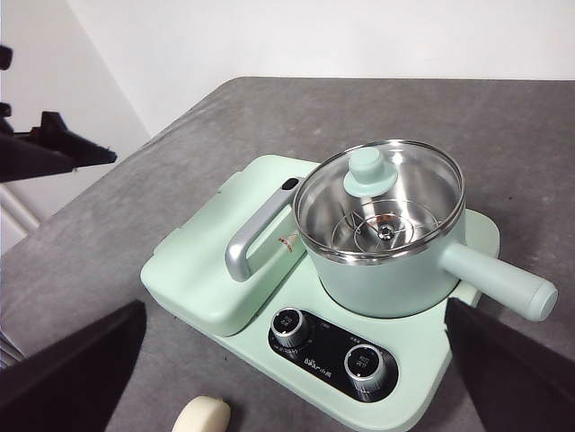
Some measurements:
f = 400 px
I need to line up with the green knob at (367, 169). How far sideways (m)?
right: 0.062 m
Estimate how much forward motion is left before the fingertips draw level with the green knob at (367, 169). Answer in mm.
238 mm
